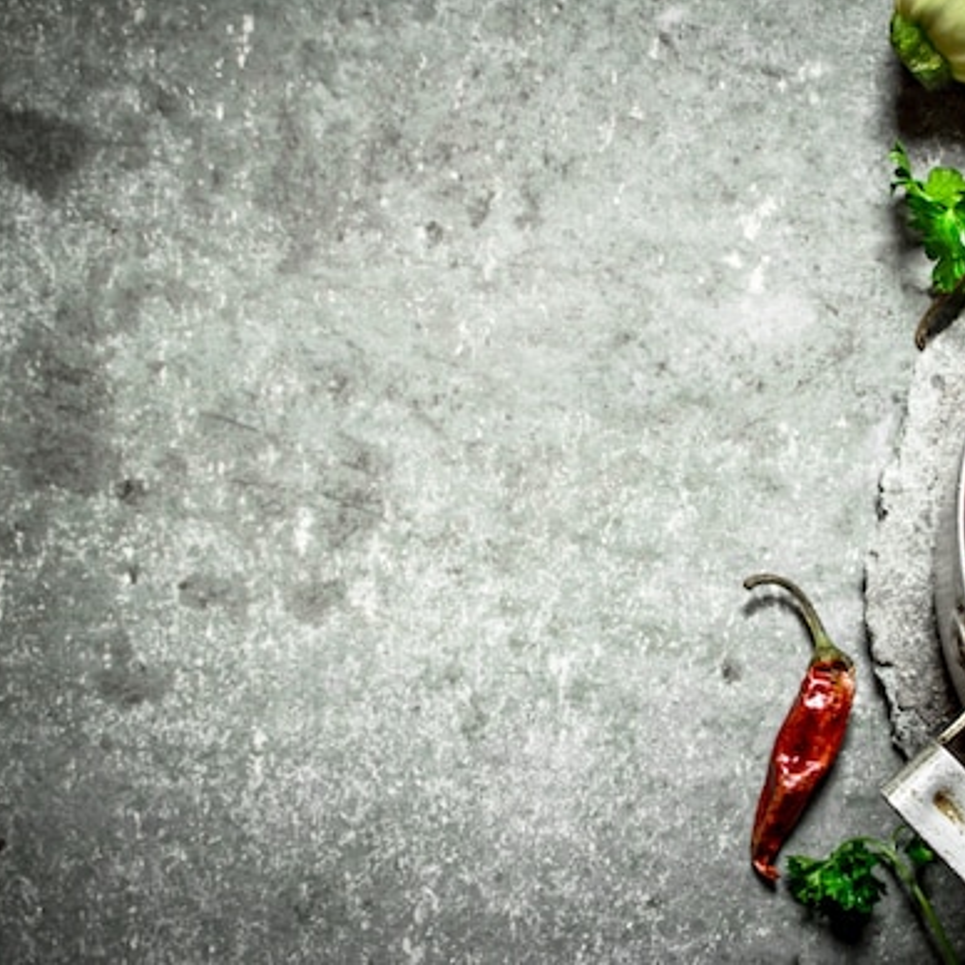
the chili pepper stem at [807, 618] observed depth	62.8 cm
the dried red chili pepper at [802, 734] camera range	62.4 cm
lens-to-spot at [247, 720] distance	63.1 cm
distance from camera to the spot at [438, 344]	63.6 cm
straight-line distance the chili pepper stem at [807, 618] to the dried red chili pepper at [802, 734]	3.2 cm
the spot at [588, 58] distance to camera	64.1 cm
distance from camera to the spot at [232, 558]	63.3 cm
